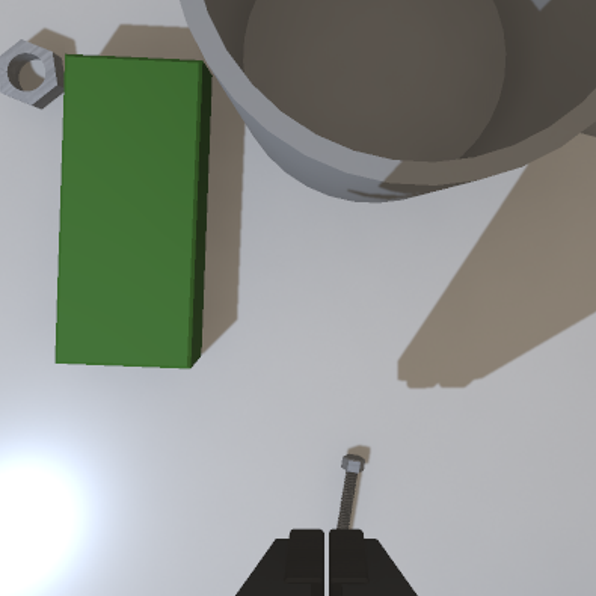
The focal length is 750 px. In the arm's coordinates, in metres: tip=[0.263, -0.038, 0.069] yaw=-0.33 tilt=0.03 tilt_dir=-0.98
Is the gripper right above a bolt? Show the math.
Bolt: at (349, 488)
Going straight down, the gripper lands at: (321, 464)
Offset right in the image ≈ 0.007 m
Offset up in the image ≈ -0.004 m
Image right, in the arm's axes = (cos(yaw), sin(yaw)) = (cos(-0.33), sin(-0.33)) = (0.946, -0.324)
Image up, in the arm's axes = (-sin(yaw), cos(yaw)) = (0.324, 0.946)
Move = offset right * image right + offset up * image up = 0.007 * (0.946, -0.324) + (-0.004) * (0.324, 0.946) = (0.005, -0.006) m
Target = tip + move = (0.263, -0.038) + (0.005, -0.006) = (0.268, -0.044) m
Distance to move = sqrt(0.005^2 + (-0.006)^2) = 0.008 m
Lined up (within 0.02 m)? 0.008 < 0.02, so yes
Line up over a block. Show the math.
Block: at (133, 211)
Going straight down, the gripper lands at: (321, 464)
Offset right in the image ≈ -0.040 m
Offset up in the image ≈ 0.060 m
Image right, in the arm's axes = (cos(yaw), sin(yaw)) = (cos(-0.33), sin(-0.33)) = (0.946, -0.324)
Image up, in the arm's axes = (-sin(yaw), cos(yaw)) = (0.324, 0.946)
Move = offset right * image right + offset up * image up = -0.040 * (0.946, -0.324) + 0.060 * (0.324, 0.946) = (-0.018, 0.070) m
Target = tip + move = (0.263, -0.038) + (-0.018, 0.070) = (0.245, 0.032) m
Distance to move = sqrt((-0.018)^2 + 0.070^2) = 0.072 m
Lined up before moving (within 0.02 m)? 0.072 >= 0.02, so no
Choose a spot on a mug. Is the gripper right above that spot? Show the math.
Mug: at (453, 6)
Going straight down, the gripper lands at: (321, 464)
Offset right in the image ≈ 0.031 m
Offset up in the image ≈ 0.107 m
Image right, in the arm's axes = (cos(yaw), sin(yaw)) = (cos(-0.33), sin(-0.33)) = (0.946, -0.324)
Image up, in the arm's axes = (-sin(yaw), cos(yaw)) = (0.324, 0.946)
Move = offset right * image right + offset up * image up = 0.031 * (0.946, -0.324) + 0.107 * (0.324, 0.946) = (0.064, 0.091) m
Target = tip + move = (0.263, -0.038) + (0.064, 0.091) = (0.327, 0.053) m
Distance to move = sqrt(0.064^2 + 0.091^2) = 0.111 m
Lined up (within 0.02 m)? 0.111 >= 0.02, so no
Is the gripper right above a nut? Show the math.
Nut: at (18, 61)
Going straight down, the gripper lands at: (321, 464)
Offset right in the image ≈ -0.068 m
Offset up in the image ≈ 0.095 m
Image right, in the arm's axes = (cos(yaw), sin(yaw)) = (cos(-0.33), sin(-0.33)) = (0.946, -0.324)
Image up, in the arm's axes = (-sin(yaw), cos(yaw)) = (0.324, 0.946)
Move = offset right * image right + offset up * image up = -0.068 * (0.946, -0.324) + 0.095 * (0.324, 0.946) = (-0.034, 0.112) m
Target = tip + move = (0.263, -0.038) + (-0.034, 0.112) = (0.229, 0.074) m
Distance to move = sqrt((-0.034)^2 + 0.112^2) = 0.117 m
Lined up (within 0.02 m)? 0.117 >= 0.02, so no
